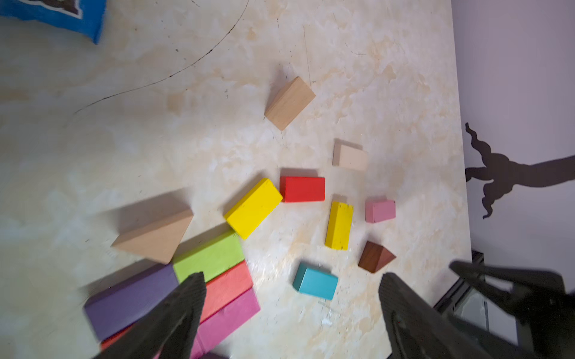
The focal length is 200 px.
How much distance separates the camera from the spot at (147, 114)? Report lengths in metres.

0.177m

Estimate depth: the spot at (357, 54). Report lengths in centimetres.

31.0cm

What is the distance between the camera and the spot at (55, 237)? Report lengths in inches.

6.0in

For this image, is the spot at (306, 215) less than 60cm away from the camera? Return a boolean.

true

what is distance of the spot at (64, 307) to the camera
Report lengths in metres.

0.157m

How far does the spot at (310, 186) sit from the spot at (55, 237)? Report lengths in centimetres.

22.8cm

